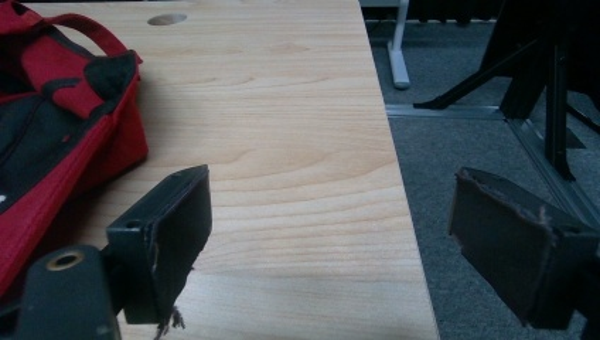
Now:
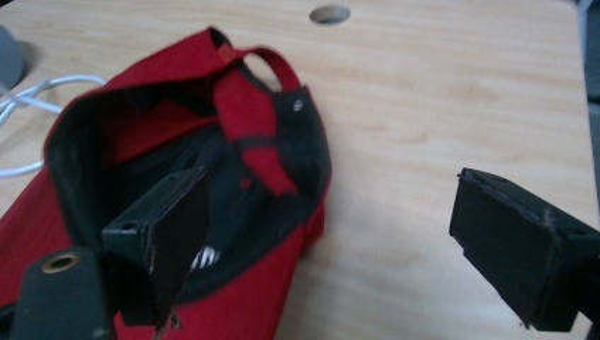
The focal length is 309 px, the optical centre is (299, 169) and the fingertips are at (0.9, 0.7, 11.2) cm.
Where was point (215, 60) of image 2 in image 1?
[16, 21]
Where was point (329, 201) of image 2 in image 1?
[160, 134]
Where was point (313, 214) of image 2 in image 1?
[117, 108]
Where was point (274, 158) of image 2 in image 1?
[86, 86]
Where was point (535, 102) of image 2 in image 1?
[336, 48]
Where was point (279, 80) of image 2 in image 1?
[102, 49]
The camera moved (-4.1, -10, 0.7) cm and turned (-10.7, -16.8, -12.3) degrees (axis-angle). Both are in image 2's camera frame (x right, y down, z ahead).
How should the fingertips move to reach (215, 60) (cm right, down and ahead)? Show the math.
In image 1: (16, 21)
Lens distortion: small
With the camera's turn undone = (16, 21) rotated by (10.7, 16.8, 12.3) degrees = (166, -67)
Disparity in y = -67 - 60 = -127 px
Pixels from centre = -67 - 169 = -236 px
Depth = (focal length * move down - pixels from centre * move ahead) / disparity = (309 * (-10) - (-236) * 0.7) / (-127) = (-3090 - (-165.2)) / (-127) = -2924.8 / (-127) = 23.0 cm
Right of the camera = (x - centre x) * depth / focal length = (215 - 299) * 23.0 / 309 = -6.3 cm
Down from the camera = (y - centre y) * depth / focal length = (60 - 169) * 23.0 / 309 = -8.1 cm
From the fingertips = (right, down, depth) - fingertips = (-6.3, -8.1, 23.0) - (0.9, 0.7, 11.2) = (-7.2, -8.8, 11.8) cm
If I closed now, would that point be between the fingertips? no
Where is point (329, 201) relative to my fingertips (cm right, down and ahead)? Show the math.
In image 1: (160, 134)
Lens distortion: small
With the camera's turn undone = (160, 134) rotated by (10.7, 16.8, 12.3) degrees = (271, 60)
Disparity in y = 60 - 201 = -141 px
Pixels from centre = 60 - 169 = -109 px
Depth = (focal length * move down - pixels from centre * move ahead) / disparity = (309 * (-10) - (-109) * 0.7) / (-141) = (-3090 - (-76.3)) / (-141) = -3013.7 / (-141) = 21.4 cm
Right of the camera = (x - centre x) * depth / focal length = (329 - 299) * 21.4 / 309 = 2.1 cm
Down from the camera = (y - centre y) * depth / focal length = (201 - 169) * 21.4 / 309 = 2.2 cm
From the fingertips = (right, down, depth) - fingertips = (2.1, 2.2, 21.4) - (0.9, 0.7, 11.2) = (1.2, 1.5, 10.2) cm
If I closed now, would that point be between the fingertips? no
